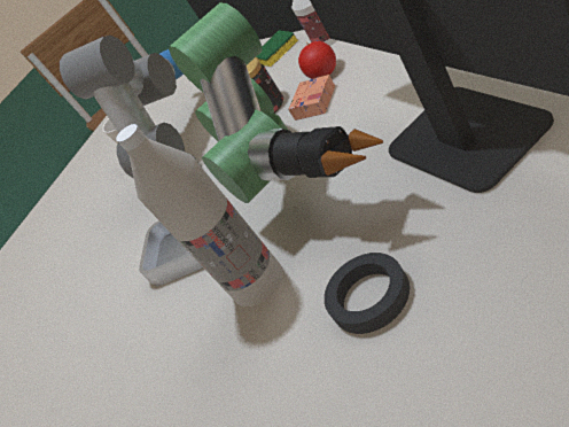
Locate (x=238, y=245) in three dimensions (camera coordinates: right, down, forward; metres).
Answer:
(-0.063, 0.043, 0.895)

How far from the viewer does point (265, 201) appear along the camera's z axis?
1122 mm

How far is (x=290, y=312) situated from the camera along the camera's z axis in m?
0.911

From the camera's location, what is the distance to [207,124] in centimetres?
119.0

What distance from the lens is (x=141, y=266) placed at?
111.2 cm

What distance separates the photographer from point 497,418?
656mm

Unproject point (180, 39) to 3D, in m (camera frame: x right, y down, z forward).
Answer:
(-0.153, -0.258, 0.985)

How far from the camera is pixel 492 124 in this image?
94.7 centimetres

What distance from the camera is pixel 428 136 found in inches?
39.55

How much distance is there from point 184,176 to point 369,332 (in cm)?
30.4

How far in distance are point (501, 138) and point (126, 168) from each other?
68.4cm

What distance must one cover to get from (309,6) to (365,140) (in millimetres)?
562

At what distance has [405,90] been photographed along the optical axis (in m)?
1.138

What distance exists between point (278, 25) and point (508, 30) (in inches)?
50.22

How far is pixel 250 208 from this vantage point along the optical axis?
113.0 cm

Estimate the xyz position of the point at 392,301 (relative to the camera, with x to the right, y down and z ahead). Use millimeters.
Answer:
(135, 109, 800)

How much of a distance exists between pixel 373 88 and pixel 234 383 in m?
0.602
